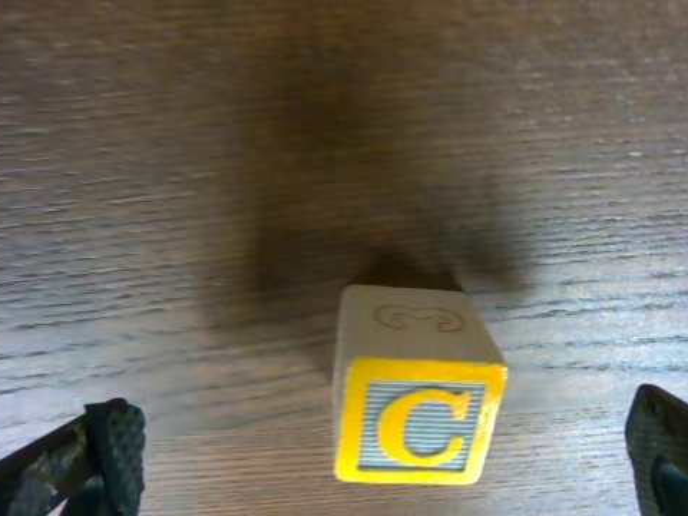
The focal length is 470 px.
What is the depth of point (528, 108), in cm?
9.8
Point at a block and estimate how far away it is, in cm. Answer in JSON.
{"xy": [419, 360], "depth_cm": 8.4}
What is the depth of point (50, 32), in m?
0.086
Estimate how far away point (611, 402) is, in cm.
12.9
